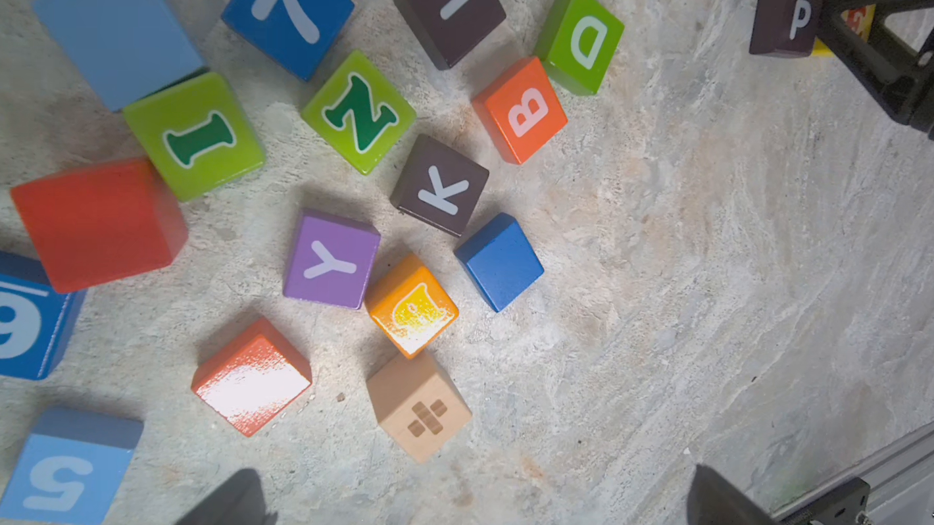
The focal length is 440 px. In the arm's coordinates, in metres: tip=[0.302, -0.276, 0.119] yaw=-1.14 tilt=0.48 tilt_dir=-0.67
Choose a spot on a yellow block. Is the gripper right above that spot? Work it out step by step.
Yellow block: at (859, 18)
Where the gripper would land: (384, 316)
Gap right in the image: about 0.263 m
Gap up in the image: about 0.116 m
Image right, in the arm's axes = (cos(yaw), sin(yaw)) = (cos(-1.14), sin(-1.14)) = (0.418, -0.909)
Image up, in the arm's axes = (-sin(yaw), cos(yaw)) = (0.909, 0.418)
Move = gap right * image right + gap up * image up = 0.263 * (0.418, -0.909) + 0.116 * (0.909, 0.418) = (0.215, -0.191) m
Target = tip + move = (0.302, -0.276) + (0.215, -0.191) = (0.517, -0.467) m
Length of the move = sqrt(0.215^2 + (-0.191)^2) = 0.288 m
Lined up (within 0.02 m)? 0.288 >= 0.02, so no
